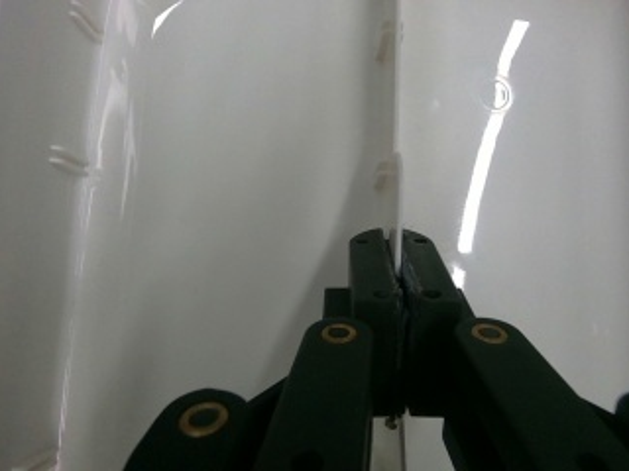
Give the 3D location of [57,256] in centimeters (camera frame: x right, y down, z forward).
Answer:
(-9.4, 0.8, 16.5)

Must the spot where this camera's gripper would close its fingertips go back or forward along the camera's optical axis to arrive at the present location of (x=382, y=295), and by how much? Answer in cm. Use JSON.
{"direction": "back", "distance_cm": 2.7}

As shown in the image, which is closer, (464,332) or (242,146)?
(464,332)

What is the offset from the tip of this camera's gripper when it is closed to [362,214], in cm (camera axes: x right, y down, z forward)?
(0.1, -1.6, 6.5)

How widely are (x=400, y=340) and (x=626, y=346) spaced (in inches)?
5.66

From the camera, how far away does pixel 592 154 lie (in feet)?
0.58

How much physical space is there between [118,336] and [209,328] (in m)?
0.04

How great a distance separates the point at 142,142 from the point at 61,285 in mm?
64

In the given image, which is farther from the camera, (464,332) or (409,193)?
(409,193)

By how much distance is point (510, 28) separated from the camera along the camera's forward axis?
18.5 centimetres

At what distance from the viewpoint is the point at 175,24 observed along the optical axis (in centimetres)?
18.7

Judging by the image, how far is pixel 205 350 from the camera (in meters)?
0.17

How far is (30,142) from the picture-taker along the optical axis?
0.461 feet

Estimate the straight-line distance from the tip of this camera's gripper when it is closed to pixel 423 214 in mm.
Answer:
71

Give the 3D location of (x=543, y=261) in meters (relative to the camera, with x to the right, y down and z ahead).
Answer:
(0.097, 0.011, 0.173)

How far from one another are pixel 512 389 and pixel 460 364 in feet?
0.04

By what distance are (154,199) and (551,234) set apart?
16.7 cm

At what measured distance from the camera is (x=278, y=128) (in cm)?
18.2

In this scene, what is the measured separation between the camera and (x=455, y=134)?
0.18 meters

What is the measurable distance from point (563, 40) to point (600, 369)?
14.7cm

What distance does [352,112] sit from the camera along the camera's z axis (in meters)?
0.18

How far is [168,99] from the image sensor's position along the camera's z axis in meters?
0.18

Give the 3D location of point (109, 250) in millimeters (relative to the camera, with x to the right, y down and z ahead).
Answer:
(-81, 6, 177)

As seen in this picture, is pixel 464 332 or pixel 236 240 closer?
pixel 464 332

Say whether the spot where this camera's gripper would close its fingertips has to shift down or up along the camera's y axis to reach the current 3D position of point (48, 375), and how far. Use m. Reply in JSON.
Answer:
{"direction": "down", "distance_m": 0.042}
